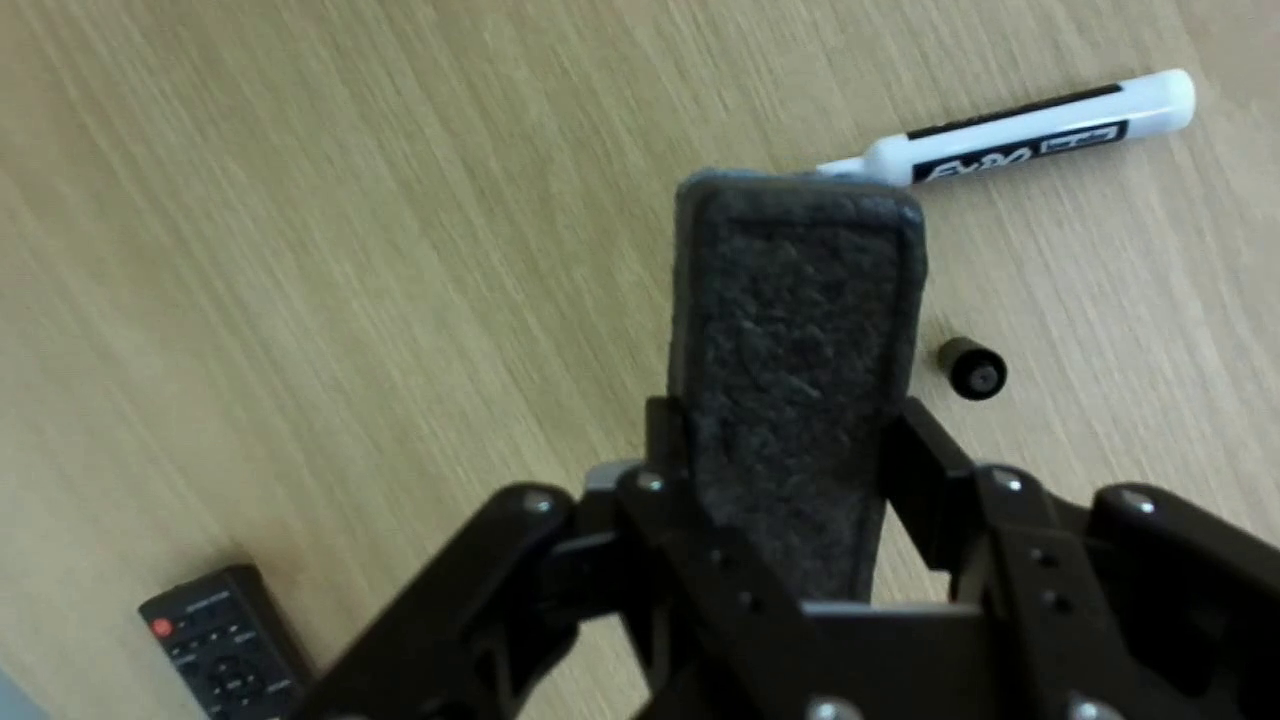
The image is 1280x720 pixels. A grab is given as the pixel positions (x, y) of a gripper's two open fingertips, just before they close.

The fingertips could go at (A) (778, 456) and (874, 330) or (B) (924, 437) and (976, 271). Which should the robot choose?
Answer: B

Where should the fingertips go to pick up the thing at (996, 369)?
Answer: [[919, 398], [1010, 322]]

